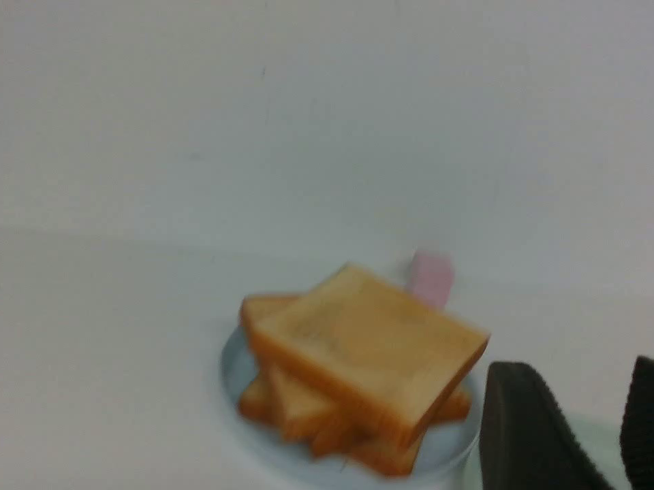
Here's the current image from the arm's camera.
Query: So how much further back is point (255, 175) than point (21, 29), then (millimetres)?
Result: It's 74 millimeters deeper.
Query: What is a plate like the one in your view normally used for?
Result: Serving or holding food
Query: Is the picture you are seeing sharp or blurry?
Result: Blurry and slightly dim
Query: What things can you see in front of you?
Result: Bread slices, a bluish plate, a pale green dish, a pink block, dark gripper fingers
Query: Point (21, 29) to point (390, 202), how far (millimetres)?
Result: Somewhere around 335 millimeters.
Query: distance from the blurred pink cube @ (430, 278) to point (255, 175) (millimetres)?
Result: That's roughly 186 millimeters.
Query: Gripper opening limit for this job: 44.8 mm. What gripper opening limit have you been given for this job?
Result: 44.8 mm
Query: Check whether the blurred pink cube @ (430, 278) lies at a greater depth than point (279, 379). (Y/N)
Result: Y.
